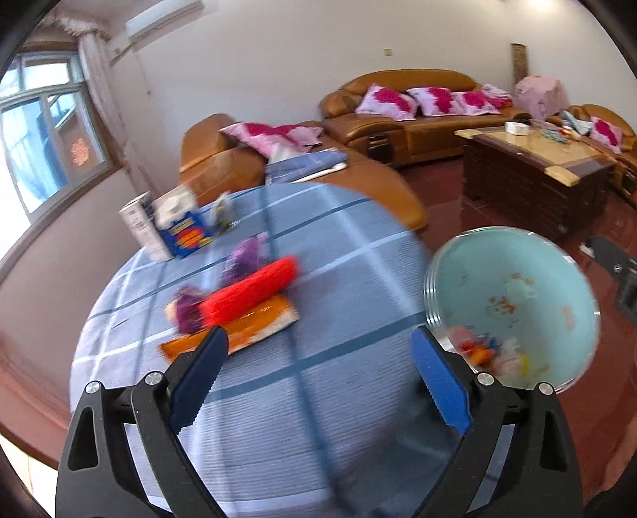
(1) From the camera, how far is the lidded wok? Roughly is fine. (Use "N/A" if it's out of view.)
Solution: N/A
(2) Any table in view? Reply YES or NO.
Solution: YES
